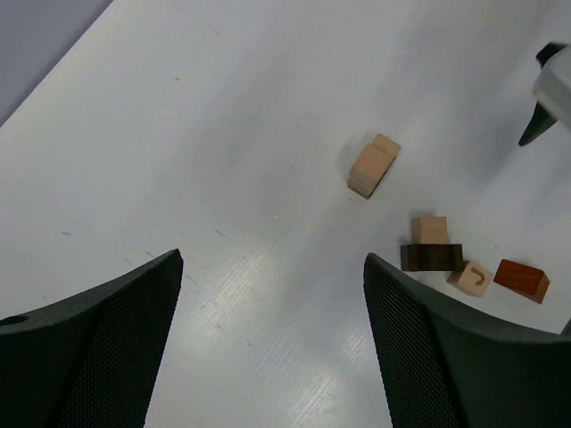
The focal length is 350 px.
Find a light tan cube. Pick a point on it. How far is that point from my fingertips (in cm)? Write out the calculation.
Where the fingertips would meet: at (270, 257), depth ≈ 14.9 cm
Light tan cube: at (473, 281), depth ≈ 37.4 cm
Ahead = object depth − fingertip depth = 37.4 − 14.9 = 22.5 cm
Right of the fingertips ≈ 21.0 cm
Down from the fingertips ≈ 5.3 cm
Straight-line distance = √(ahead² + right² + down²) = √(22.5² + 21.0² + 5.3²) = 31.2 cm
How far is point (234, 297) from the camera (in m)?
0.41
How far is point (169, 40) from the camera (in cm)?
45.8
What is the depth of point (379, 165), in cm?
34.9
